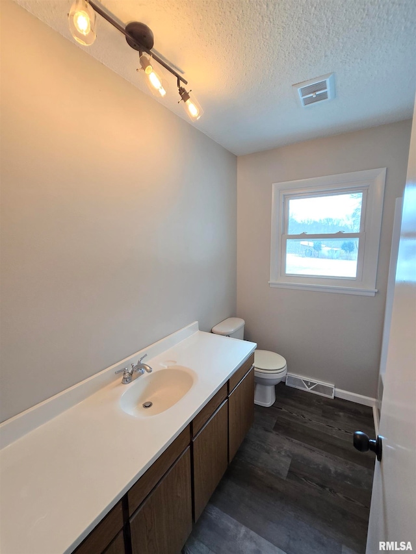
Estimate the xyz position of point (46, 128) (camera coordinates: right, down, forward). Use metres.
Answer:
(-0.70, -0.64, 0.99)

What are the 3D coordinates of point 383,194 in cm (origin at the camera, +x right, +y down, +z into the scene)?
(145, -68, 188)

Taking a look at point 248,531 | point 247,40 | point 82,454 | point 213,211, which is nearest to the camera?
point 82,454

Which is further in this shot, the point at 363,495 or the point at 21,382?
the point at 363,495

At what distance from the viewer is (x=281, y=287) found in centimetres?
246

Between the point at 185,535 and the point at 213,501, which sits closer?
the point at 185,535

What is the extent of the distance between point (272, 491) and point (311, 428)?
2.20 feet

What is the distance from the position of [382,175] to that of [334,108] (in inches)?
27.2

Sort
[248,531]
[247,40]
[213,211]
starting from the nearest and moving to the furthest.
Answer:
[247,40], [248,531], [213,211]

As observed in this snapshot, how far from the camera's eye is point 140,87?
53.6 inches

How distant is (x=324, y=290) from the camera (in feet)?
7.37

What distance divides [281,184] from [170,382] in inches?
81.6

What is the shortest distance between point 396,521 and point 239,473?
4.41ft

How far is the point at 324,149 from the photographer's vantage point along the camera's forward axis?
2076 millimetres

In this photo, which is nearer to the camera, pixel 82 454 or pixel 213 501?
pixel 82 454

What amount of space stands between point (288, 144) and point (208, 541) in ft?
9.81

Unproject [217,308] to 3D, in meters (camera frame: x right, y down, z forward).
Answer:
(0.10, 0.33, 2.35)

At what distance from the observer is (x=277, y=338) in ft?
8.39

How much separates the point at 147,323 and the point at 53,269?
0.68m

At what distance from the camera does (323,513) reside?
53.1 inches

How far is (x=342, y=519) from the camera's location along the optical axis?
1315mm

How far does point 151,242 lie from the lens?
1.53m

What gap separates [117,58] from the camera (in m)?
1.15
